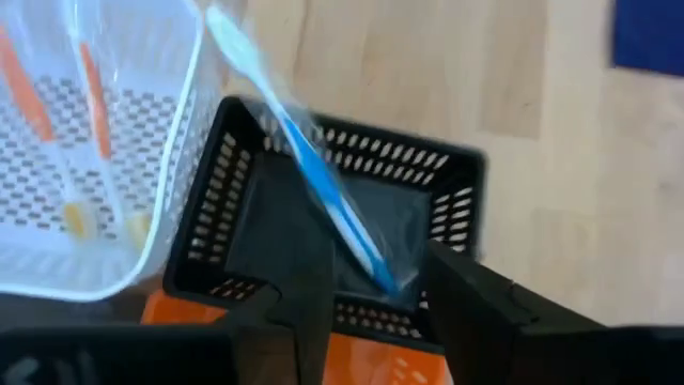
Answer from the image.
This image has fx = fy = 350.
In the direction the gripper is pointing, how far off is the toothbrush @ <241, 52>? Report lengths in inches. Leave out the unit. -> 4.0
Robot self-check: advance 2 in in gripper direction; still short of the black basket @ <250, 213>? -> Yep.
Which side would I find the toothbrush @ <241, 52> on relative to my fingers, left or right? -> left
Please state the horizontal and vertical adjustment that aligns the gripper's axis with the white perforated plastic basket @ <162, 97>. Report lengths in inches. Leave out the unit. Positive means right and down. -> -5.4, -1.3
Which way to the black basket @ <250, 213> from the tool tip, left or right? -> left
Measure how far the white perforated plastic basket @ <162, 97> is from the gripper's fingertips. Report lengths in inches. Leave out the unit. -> 8.3
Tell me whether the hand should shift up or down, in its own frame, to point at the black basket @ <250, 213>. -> down
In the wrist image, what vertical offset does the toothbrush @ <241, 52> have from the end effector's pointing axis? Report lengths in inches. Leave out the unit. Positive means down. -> -2.4
